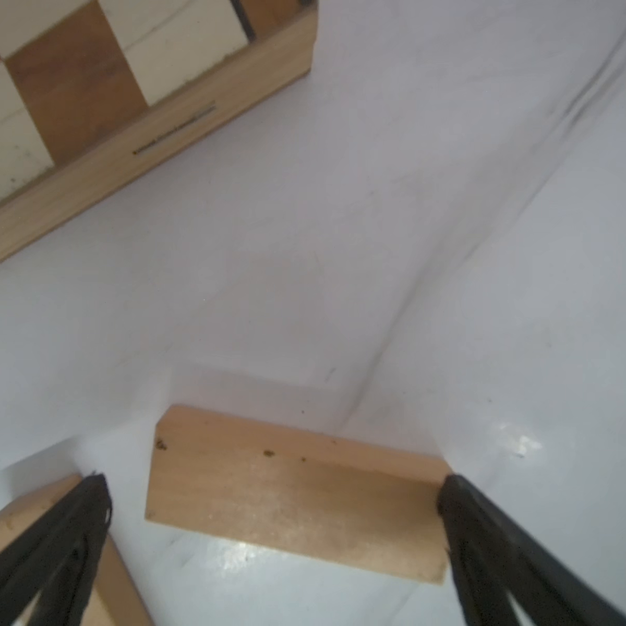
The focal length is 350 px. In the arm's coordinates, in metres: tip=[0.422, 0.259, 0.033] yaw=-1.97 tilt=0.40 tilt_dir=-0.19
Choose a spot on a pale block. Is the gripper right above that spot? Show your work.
Pale block: pixel (297, 504)
Where the gripper would land: (274, 488)
Gap right in the picture ≈ 0.007 m
Gap up in the picture ≈ -0.005 m
Picture right, in the arm's axes = (cos(yaw), sin(yaw)) = (cos(-1.97), sin(-1.97)) = (-0.389, -0.921)
Picture up, in the arm's axes = (-sin(yaw), cos(yaw)) = (0.921, -0.389)
Move = gap right · picture right + gap up · picture up = 0.007 · (-0.389, -0.921) + (-0.005) · (0.921, -0.389) = (-0.007, -0.005) m
Target = tip + move = (0.422, 0.259) + (-0.007, -0.005) = (0.415, 0.254) m
Length of the move = √((-0.007)² + (-0.005)²) = 0.009 m
Lined up (within 0.02 m)? 0.009 < 0.02, so yes
